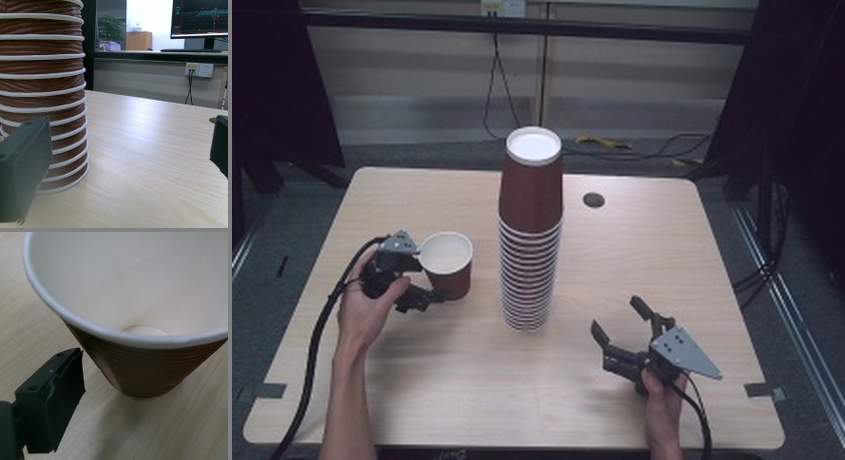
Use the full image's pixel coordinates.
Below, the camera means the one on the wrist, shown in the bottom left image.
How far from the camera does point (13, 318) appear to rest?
0.20 m

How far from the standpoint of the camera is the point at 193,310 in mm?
132

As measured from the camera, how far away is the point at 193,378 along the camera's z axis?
0.509 ft

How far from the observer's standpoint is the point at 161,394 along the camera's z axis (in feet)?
0.49

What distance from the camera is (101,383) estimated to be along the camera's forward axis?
159mm

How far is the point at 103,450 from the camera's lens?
13.7 centimetres

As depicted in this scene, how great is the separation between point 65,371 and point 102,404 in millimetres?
79

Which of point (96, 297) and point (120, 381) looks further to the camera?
point (96, 297)

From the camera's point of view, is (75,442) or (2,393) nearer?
(75,442)

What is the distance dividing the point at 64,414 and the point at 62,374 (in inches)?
0.61

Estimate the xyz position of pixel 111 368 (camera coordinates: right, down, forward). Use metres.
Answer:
(-0.001, 0.009, 0.087)

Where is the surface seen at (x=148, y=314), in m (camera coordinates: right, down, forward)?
(0.027, -0.025, 0.159)

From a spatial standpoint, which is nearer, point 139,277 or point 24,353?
point 139,277

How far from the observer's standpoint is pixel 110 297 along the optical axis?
13.8 cm

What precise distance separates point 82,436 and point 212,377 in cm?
10.6

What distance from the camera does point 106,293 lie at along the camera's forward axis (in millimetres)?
133

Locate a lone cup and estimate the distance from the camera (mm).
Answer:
(155, 307), 152 mm

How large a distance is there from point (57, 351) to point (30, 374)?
0.089 ft
